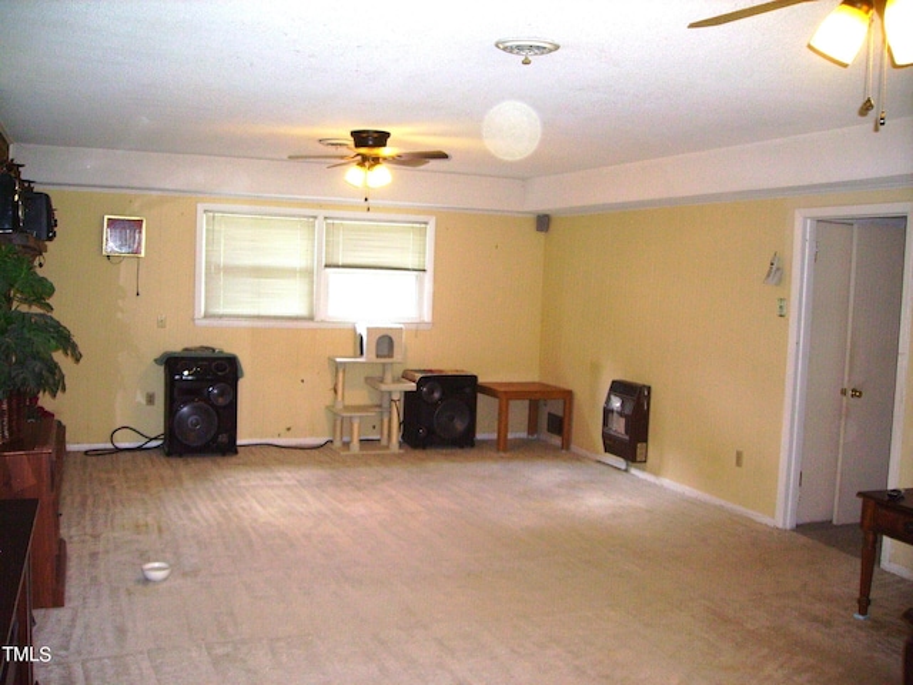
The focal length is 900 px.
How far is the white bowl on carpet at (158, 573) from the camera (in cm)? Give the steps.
Endpoints: (141, 571), (170, 571)
Real size ≈ 14.2 cm
Size in pixels = 170 − 141 = 29 px
Distance = focal length × real size ÷ size in pixels = 900 × 14.2 ÷ 29 = 440.7 cm
